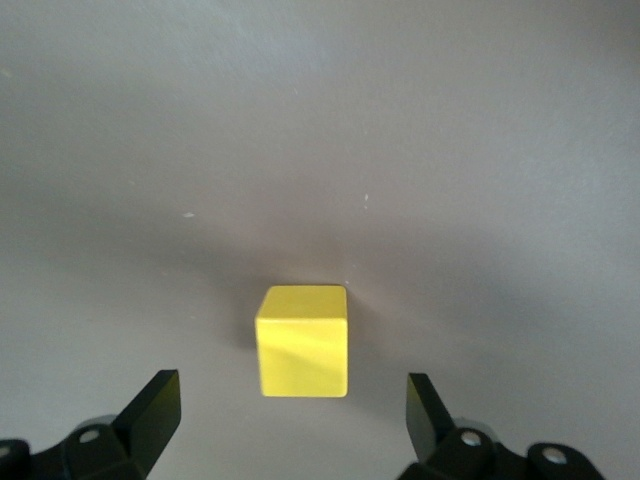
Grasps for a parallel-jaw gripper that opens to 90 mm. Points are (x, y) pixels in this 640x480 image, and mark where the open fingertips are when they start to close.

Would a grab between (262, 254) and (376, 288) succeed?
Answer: No

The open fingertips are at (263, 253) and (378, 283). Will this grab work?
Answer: No

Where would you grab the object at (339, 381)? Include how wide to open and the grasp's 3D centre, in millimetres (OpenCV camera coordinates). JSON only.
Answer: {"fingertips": [[250, 332], [363, 333]], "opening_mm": 71, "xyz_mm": [-10, 57, 244]}

